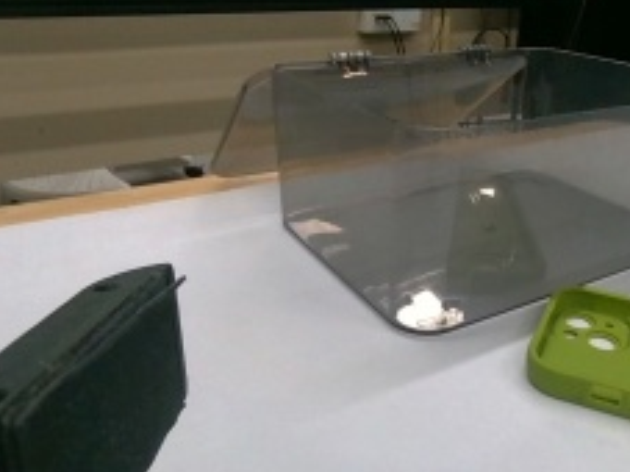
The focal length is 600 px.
Depth ordering question: pixel (156, 123) in front of pixel (226, 348) relative to the camera?
=> no
Depth ordering question: pixel (328, 434) in front of pixel (603, 170) relative to the camera?
=> yes
Depth ordering question: pixel (242, 412) in front of pixel (253, 254) relative to the camera?
=> yes
What's the depth to pixel (220, 329) in centimetres? Just the number.
=> 28.9
What's the straight distance from pixel (220, 329) over to pixel (253, 254) in centimetres? Just the number.
=> 7.7
How much distance lies between pixel (226, 348) and pixel (328, 434), point to point in centimetres? Just the number.
=> 7.3
